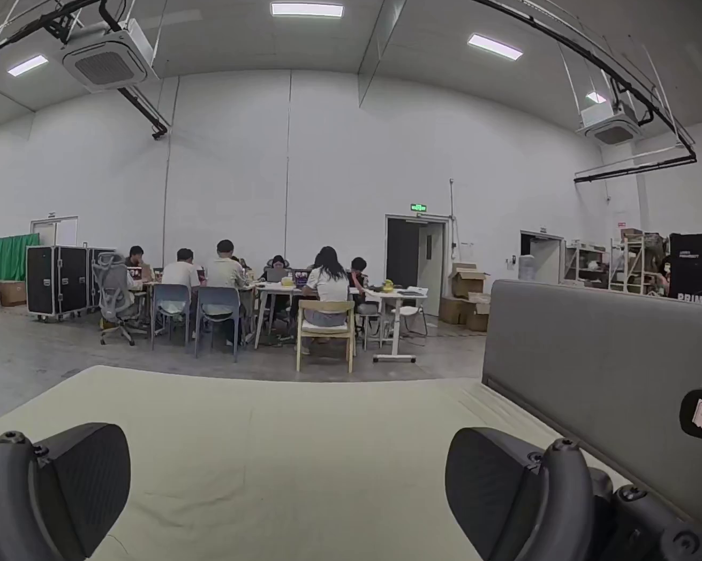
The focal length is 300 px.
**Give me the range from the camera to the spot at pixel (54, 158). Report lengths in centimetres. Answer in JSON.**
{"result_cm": 467.9}

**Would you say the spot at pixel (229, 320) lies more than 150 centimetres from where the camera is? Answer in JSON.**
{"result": true}

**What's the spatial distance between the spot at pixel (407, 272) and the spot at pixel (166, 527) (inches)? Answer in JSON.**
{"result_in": 280.3}

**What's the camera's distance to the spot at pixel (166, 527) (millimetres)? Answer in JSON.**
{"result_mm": 403}

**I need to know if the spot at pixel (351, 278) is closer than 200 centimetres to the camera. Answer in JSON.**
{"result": false}

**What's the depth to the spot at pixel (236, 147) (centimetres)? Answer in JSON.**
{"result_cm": 570.2}

